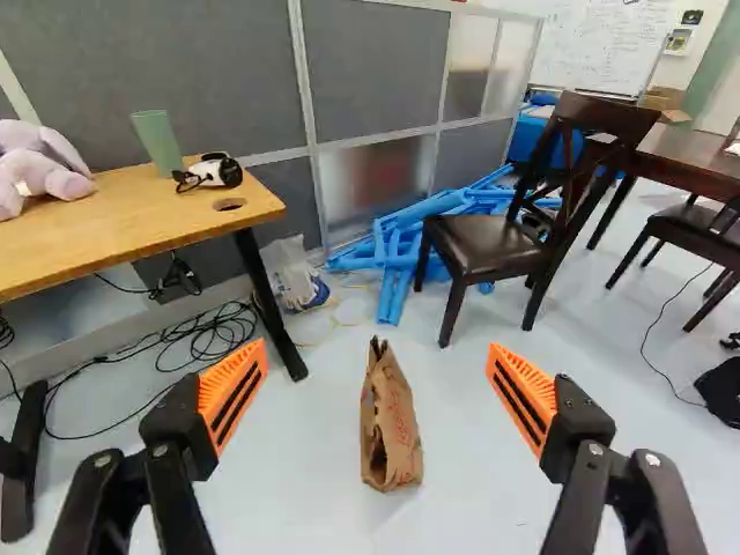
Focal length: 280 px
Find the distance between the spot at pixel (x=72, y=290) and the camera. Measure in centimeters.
100.3 cm
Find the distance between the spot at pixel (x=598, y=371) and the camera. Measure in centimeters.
113.7 cm
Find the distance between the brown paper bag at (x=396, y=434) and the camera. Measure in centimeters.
72.3 cm
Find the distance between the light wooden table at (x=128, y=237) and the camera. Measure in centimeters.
56.7 cm
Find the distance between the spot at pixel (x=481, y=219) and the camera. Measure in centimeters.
123.1 cm
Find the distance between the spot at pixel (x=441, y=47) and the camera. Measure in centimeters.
143.0 cm
